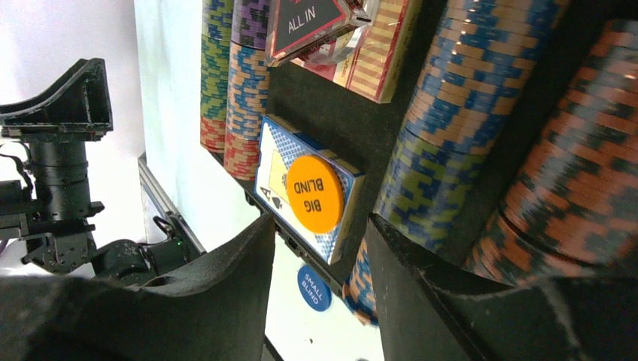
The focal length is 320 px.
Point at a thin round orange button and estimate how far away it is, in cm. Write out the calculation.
Pixel: (313, 186)
Opposite edges: (302, 156), (327, 231)
Apparent size = √((327 − 302)² + (231 − 156)²) = 79 px
Physical size ≈ 4.8 cm
Depth = focal length × physical size / apparent size = 320 × 4.8 / 79 = 19.4 cm
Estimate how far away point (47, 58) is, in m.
0.59
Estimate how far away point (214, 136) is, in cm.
29.0
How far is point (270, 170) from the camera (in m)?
0.23
